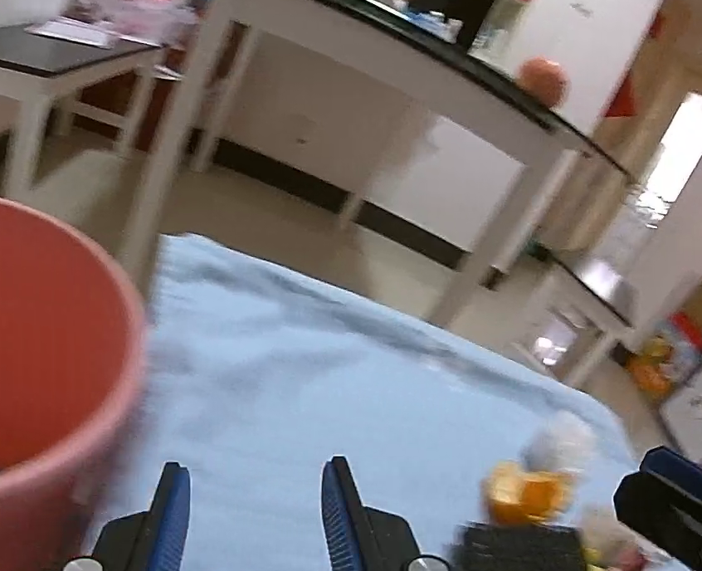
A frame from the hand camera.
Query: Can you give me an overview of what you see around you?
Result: I'm looking across a surface covered in light blue cloth, with a big red container on the left and some small items, including an orange peel-like piece and a crumpled white wad, on the right. Behind it is a room with a dark-topped table on pale legs and a round orange-red object near the table's edge. The view is tilted and a little blurry.
Query: What's the depth of the spot at pixel (x=168, y=411) in this frame? No need to be exact.
Result: Around 23 centimetres
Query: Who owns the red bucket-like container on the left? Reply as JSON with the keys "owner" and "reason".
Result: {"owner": null, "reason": "The photo doesn't show who the container belongs to, so I can't tell."}
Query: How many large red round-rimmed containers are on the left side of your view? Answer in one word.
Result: One
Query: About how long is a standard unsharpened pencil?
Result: A standard unsharpened pencil is about 19 centimetres long.
Query: In this picture, how far from the camera is the crumpled white wad located at (x=563, y=442)? No need to be exact.
Result: Around 37 centimetres
